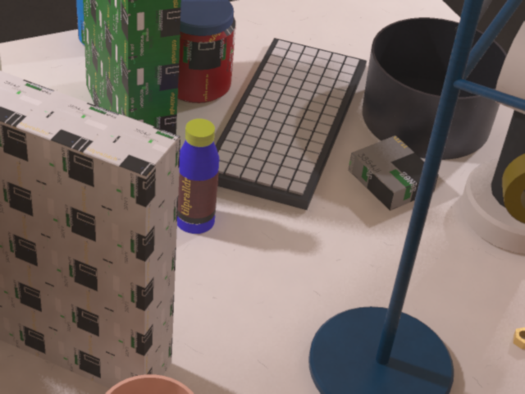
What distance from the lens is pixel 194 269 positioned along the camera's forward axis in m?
1.098

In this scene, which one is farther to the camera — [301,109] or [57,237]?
[301,109]

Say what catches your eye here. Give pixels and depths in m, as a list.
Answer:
- keyboard (287,122): 1.267 m
- bottle (198,178): 1.082 m

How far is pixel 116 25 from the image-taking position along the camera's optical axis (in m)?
1.085

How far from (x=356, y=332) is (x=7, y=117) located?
0.416 metres

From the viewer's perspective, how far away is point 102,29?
1154 millimetres

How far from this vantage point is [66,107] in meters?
0.828

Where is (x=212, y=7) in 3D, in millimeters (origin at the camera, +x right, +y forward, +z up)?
(-61, 1260, 229)

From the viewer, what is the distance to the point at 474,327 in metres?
1.071

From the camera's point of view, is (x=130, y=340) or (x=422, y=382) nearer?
(x=130, y=340)

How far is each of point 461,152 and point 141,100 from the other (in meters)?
0.407

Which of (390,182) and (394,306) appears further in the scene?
(390,182)

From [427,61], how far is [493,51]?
0.315ft

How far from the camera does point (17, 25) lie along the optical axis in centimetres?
304.1

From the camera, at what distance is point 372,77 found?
4.134ft

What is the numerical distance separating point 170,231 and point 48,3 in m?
2.420

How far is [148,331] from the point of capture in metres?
0.906

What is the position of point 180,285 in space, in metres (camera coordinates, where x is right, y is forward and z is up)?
(-0.085, 1.081, -0.092)
